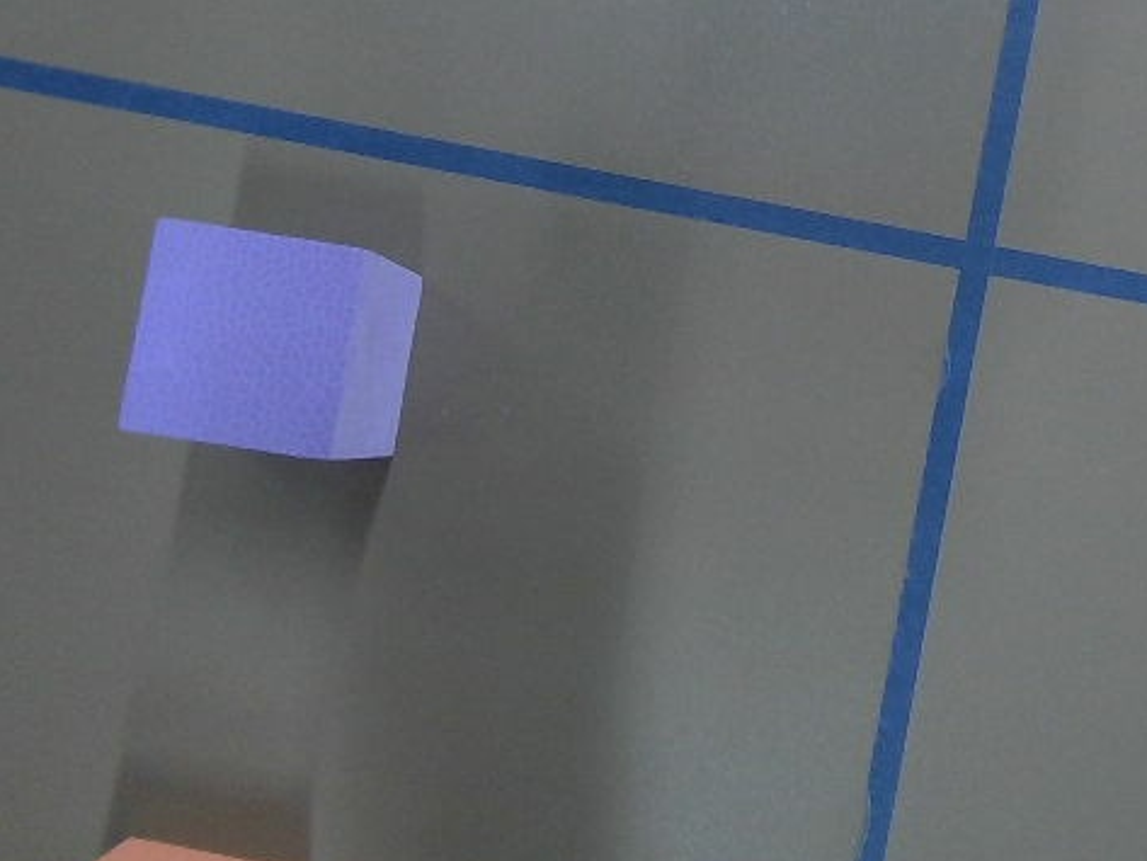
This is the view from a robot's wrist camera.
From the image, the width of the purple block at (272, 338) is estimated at 8 cm.
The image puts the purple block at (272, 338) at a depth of 32 cm.
